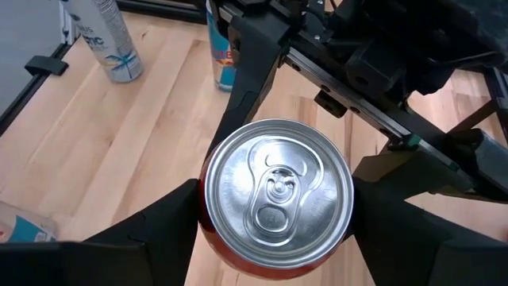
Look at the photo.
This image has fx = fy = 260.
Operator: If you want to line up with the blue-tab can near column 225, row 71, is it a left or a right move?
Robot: Left.
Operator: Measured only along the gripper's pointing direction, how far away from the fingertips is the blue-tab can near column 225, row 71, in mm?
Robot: Approximately 282 millimeters.
